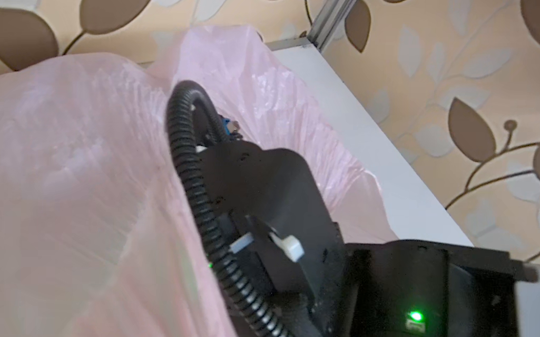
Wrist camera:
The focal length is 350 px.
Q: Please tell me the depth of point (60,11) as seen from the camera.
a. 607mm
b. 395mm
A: b.
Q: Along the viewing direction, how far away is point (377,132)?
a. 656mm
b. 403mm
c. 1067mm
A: a.
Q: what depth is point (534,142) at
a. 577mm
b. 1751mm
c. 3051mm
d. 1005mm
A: a.
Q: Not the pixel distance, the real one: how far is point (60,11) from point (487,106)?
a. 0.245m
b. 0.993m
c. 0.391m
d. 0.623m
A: d.
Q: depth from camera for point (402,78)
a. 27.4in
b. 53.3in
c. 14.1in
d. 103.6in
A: a.
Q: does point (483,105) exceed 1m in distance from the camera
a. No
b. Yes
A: a.
